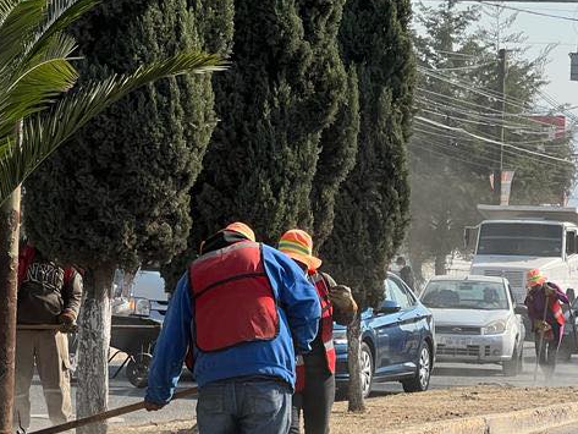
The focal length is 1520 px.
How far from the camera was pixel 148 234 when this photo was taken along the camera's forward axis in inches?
417

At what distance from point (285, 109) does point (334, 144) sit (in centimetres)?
126

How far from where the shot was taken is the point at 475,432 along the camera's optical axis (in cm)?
1463

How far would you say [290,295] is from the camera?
806 centimetres

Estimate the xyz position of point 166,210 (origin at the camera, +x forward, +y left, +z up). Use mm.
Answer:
(10703, 861, 43)

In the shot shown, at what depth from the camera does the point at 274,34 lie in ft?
41.6

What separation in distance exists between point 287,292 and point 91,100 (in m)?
1.90

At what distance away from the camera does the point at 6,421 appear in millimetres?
9050

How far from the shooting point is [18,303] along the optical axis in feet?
39.1

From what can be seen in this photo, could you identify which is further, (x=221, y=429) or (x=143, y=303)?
(x=143, y=303)

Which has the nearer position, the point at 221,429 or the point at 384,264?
the point at 221,429

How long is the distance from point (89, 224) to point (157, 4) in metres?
1.58

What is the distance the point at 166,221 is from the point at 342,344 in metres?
7.17

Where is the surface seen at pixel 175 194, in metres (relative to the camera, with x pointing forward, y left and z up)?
(10.66, 0.80, 0.15)

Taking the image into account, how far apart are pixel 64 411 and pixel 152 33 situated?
336 centimetres

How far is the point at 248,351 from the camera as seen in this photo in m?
7.83

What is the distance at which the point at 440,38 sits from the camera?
72.0m

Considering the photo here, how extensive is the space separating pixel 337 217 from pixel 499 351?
413 inches

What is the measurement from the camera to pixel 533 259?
3529 centimetres

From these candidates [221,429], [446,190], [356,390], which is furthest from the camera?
[446,190]

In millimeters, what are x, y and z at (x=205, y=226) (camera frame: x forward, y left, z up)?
(12389, 678, -80)

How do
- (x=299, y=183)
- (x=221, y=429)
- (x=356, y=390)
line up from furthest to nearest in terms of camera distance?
(x=356, y=390), (x=299, y=183), (x=221, y=429)
